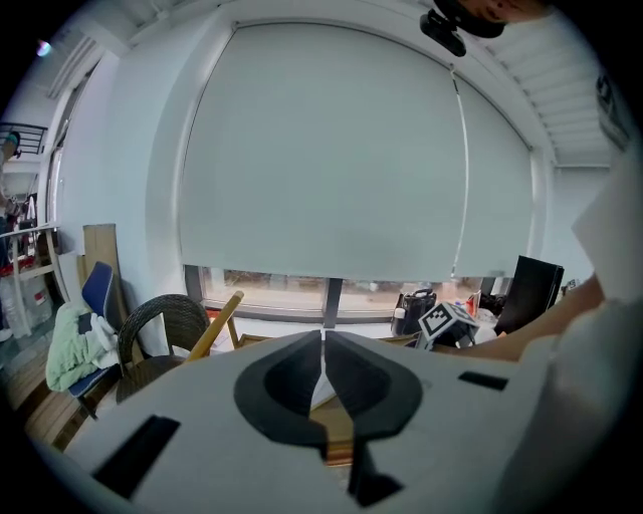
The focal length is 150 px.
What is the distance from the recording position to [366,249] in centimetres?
76.2

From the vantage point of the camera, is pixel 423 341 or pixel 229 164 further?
pixel 229 164

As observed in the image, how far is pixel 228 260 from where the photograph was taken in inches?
27.92

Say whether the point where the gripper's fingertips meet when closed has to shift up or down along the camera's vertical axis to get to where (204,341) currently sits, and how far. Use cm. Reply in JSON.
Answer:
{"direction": "down", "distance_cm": 11.6}

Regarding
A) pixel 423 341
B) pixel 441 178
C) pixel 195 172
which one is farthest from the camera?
pixel 441 178

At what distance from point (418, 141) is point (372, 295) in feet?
3.62

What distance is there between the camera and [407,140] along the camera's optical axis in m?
0.65

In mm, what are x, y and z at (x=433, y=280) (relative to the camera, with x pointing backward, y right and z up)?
(-859, 734, -159)

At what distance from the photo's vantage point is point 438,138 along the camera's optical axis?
656 mm

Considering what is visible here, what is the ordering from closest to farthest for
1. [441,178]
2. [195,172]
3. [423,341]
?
1. [423,341]
2. [195,172]
3. [441,178]

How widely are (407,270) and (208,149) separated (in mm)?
1273

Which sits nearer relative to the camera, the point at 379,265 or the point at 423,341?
the point at 423,341

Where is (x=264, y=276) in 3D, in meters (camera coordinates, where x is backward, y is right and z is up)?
(-1.004, -0.392, -0.140)

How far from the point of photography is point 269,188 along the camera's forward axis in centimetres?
65.3

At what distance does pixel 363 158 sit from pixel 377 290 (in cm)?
93.8

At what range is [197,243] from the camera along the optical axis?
0.67m

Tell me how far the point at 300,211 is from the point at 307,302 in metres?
0.65

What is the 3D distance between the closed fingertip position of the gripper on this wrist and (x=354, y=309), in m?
1.05

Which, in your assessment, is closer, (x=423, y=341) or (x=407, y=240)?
(x=423, y=341)

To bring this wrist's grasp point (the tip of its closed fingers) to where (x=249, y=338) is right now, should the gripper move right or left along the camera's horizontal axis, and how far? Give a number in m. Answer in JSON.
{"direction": "left", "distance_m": 0.228}

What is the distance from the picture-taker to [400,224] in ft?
2.46

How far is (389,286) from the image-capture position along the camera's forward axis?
1.16 m

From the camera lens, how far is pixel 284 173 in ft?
2.11

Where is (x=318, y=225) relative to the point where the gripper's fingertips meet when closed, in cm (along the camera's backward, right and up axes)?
(-60.3, -2.1, 20.2)

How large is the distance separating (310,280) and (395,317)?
60.3 cm

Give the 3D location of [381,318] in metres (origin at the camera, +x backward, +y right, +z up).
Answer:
(-0.996, 0.425, -0.446)

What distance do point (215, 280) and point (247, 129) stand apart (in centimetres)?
104.1
